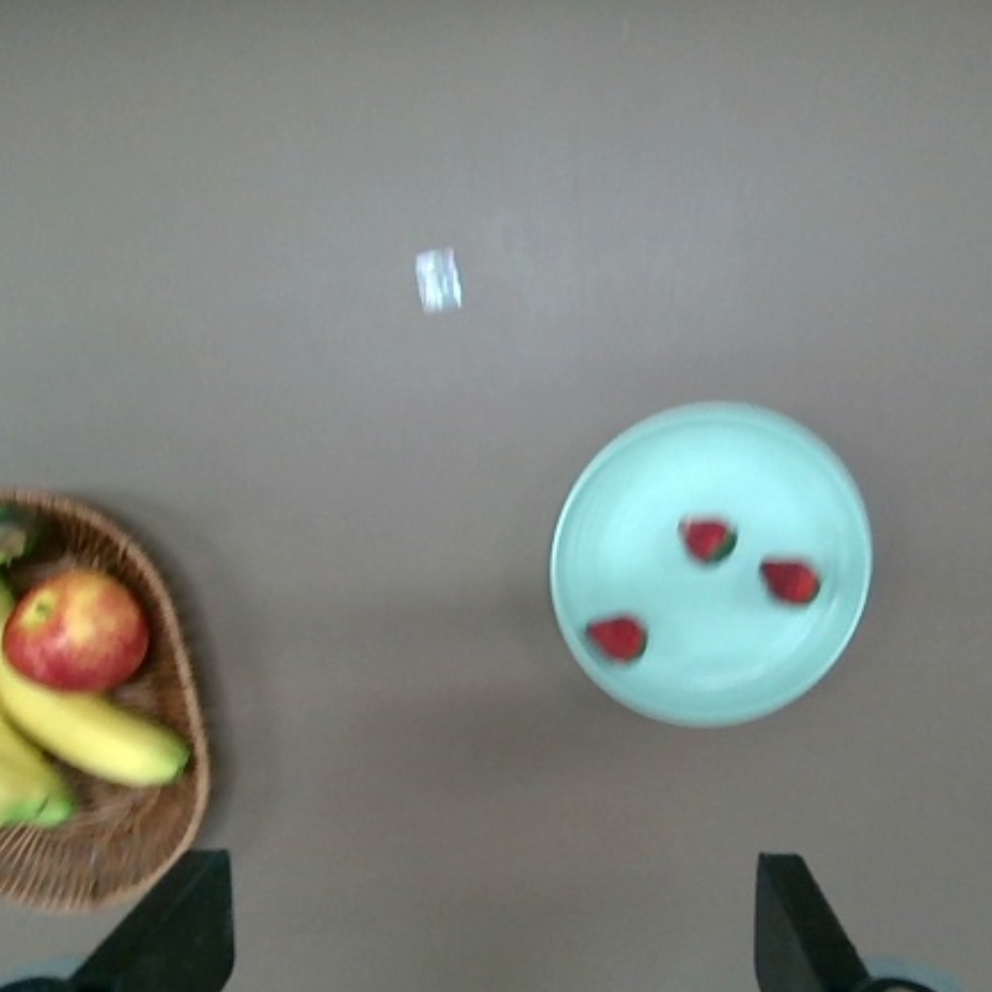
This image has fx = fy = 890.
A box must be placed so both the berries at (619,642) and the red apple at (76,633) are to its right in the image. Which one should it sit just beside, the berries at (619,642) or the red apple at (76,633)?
the red apple
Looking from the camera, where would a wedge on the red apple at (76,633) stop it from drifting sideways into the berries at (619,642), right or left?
right
